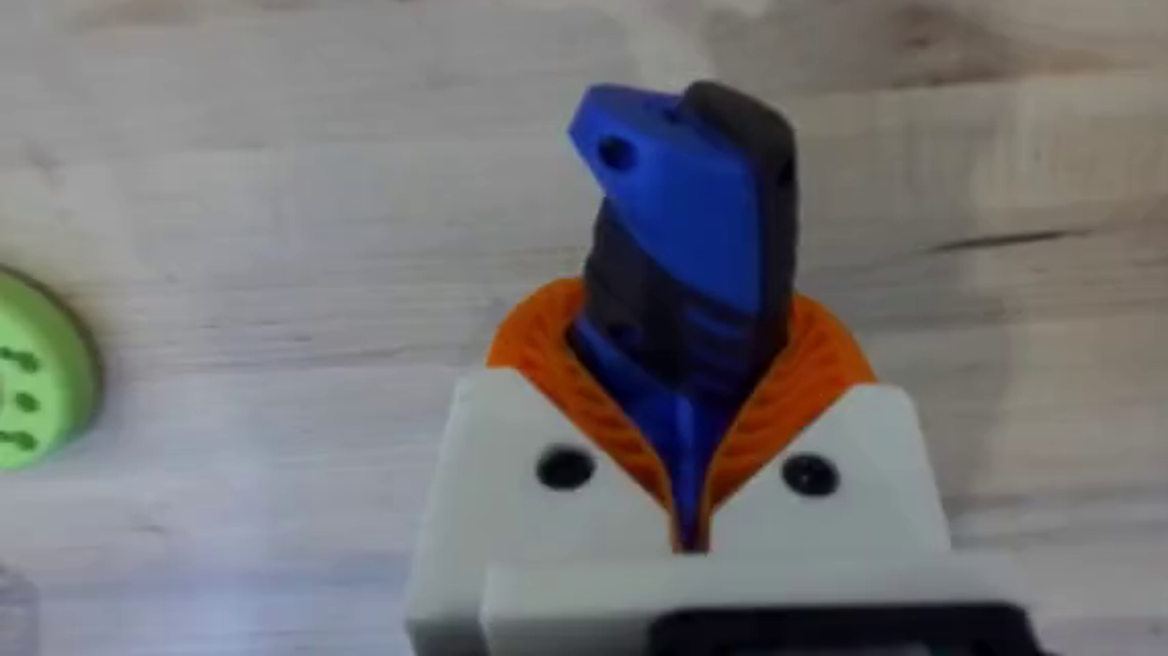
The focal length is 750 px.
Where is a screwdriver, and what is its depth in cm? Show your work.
Location: (687, 226)
Endpoints: (576, 317), (789, 315)
Span in pixels = √((789 - 576)² + (317 - 315)²) = 213 px
Real span ≈ 5.0 cm
Distance = focal length × real span / span in pixels = 750 × 5.0 / 213 = 17.6 cm
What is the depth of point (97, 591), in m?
0.342
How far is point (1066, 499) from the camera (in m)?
0.313
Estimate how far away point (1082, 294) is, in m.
0.285
